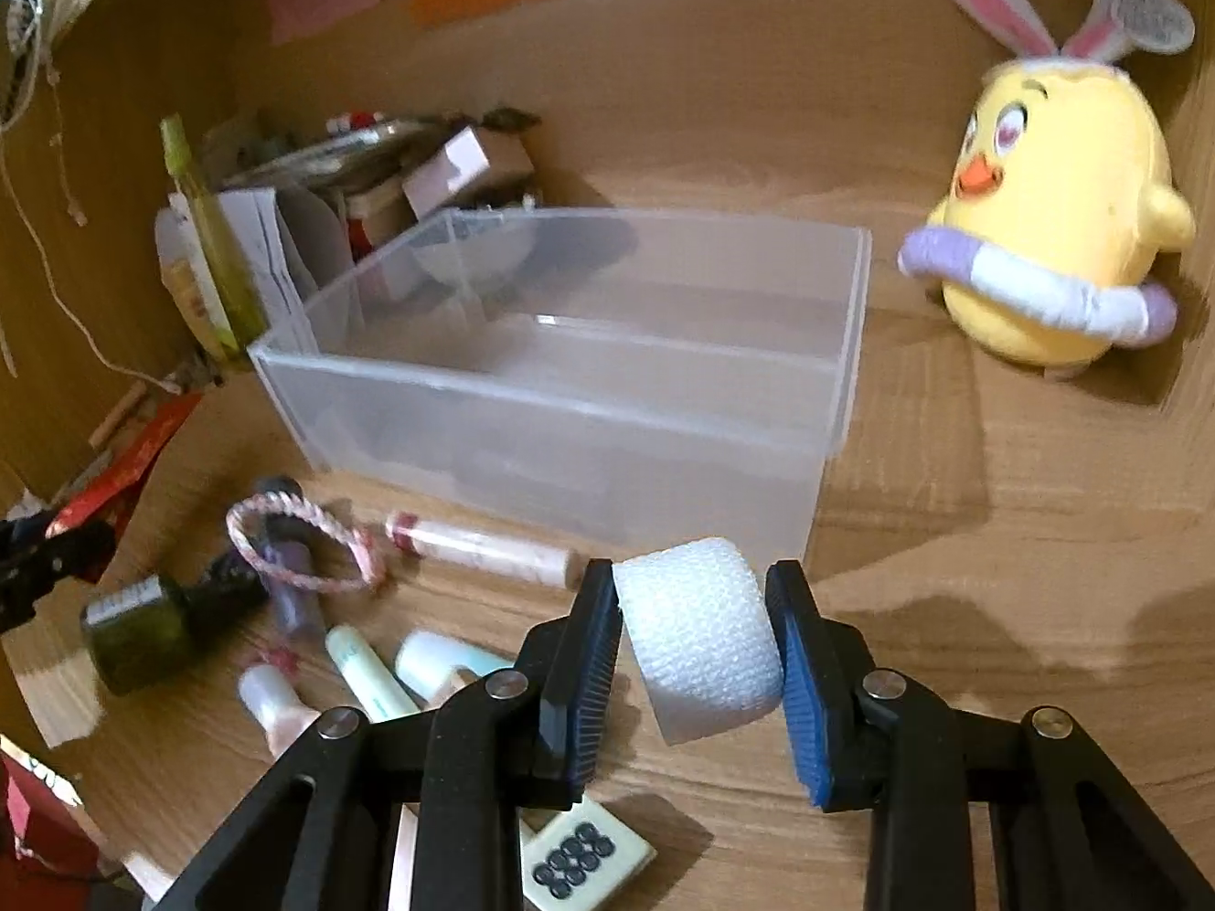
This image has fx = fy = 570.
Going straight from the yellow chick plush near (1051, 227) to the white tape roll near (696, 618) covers 0.24 m.
